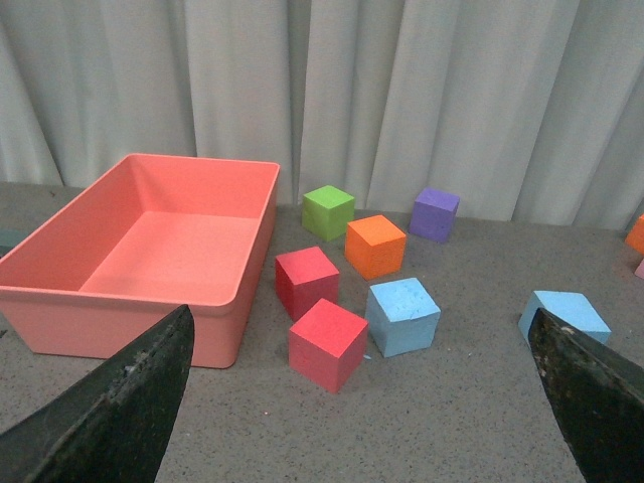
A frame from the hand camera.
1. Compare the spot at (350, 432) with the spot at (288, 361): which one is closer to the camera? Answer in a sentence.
Between the spot at (350, 432) and the spot at (288, 361), the one closer to the camera is the spot at (350, 432).
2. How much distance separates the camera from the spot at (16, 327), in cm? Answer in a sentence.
The distance between the camera and the spot at (16, 327) comes out to 40 centimetres.
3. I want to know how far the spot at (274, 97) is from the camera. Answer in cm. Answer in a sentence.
Measured from the camera, the spot at (274, 97) is 65 centimetres away.
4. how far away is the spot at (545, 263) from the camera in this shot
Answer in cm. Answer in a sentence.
The spot at (545, 263) appears at a camera distance of 63 centimetres.
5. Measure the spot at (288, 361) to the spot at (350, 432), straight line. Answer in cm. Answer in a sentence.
The direct distance between the spot at (288, 361) and the spot at (350, 432) works out to 10 centimetres.
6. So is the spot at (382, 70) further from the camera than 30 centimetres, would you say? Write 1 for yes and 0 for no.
1
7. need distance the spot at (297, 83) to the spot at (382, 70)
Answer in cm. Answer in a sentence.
The Euclidean distance from the spot at (297, 83) to the spot at (382, 70) measures 14 centimetres.
